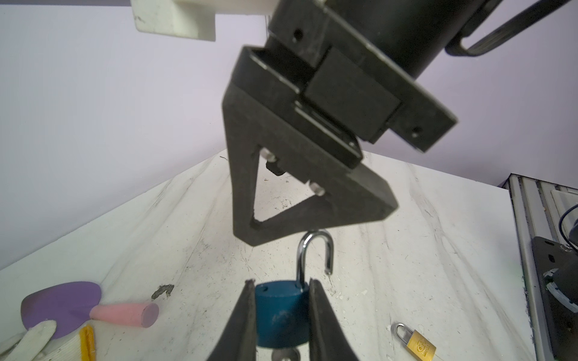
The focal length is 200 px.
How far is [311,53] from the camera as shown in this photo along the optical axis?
60 millimetres

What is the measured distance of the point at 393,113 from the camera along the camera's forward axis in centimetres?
6.4

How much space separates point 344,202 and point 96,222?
567 mm

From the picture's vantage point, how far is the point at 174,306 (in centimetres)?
29.9

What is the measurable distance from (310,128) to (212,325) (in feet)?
1.028

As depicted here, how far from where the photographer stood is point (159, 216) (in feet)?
1.462

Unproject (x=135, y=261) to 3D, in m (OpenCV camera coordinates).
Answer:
(-0.262, 0.139, 0.359)

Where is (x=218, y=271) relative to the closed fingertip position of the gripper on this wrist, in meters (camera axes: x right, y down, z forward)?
(-0.109, 0.095, 0.244)

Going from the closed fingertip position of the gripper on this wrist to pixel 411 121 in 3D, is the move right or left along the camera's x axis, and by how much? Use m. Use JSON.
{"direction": "right", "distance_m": 0.041}

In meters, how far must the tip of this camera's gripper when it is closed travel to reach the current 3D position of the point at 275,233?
0.027

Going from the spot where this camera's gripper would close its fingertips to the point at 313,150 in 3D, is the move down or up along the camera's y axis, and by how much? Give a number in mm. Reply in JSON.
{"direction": "up", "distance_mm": 59}

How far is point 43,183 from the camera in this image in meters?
0.388

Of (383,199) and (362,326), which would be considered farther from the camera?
(362,326)

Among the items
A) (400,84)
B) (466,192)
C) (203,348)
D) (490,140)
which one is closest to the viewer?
(400,84)

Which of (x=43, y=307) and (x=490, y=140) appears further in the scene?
(x=490, y=140)

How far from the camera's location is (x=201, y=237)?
0.395 meters

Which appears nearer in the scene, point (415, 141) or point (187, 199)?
point (415, 141)

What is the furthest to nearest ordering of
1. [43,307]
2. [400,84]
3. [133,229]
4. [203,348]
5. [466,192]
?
1. [466,192]
2. [133,229]
3. [43,307]
4. [203,348]
5. [400,84]

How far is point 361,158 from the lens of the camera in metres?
0.064

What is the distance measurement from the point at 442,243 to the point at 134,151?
26.59 inches

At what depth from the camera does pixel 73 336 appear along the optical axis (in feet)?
0.892

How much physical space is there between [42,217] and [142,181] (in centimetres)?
18.1

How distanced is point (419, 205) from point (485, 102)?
28.3 cm

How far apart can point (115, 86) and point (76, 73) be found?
5.8 cm

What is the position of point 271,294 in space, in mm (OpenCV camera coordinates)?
(-6, 47, 88)

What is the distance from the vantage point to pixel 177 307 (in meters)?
0.297

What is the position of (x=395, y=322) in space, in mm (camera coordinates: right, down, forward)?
(148, 179, 269)
